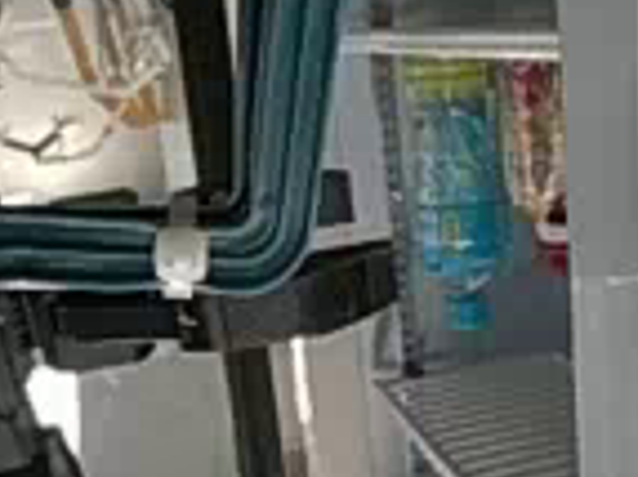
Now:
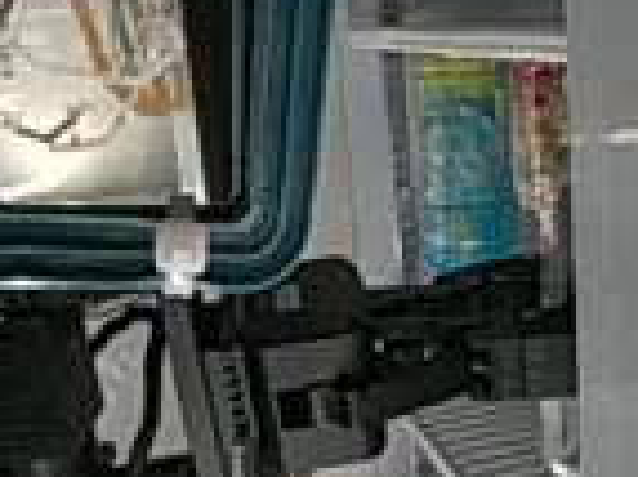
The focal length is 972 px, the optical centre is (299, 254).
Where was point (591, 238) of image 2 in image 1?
[586, 232]
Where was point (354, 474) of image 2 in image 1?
[350, 476]
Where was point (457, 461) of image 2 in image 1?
[453, 458]
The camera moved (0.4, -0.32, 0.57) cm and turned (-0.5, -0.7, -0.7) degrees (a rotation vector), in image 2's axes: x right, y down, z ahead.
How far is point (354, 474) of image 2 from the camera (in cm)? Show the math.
Same point in image 1: (350, 476)
Lens distortion: small
Corrected for the turn = (350, 476) rotated by (0.5, 0.7, 0.7) degrees = (359, 468)
Parallax in y = 468 - 474 = -6 px, too small to triangulate
Depth by eye ~ 82.8 cm
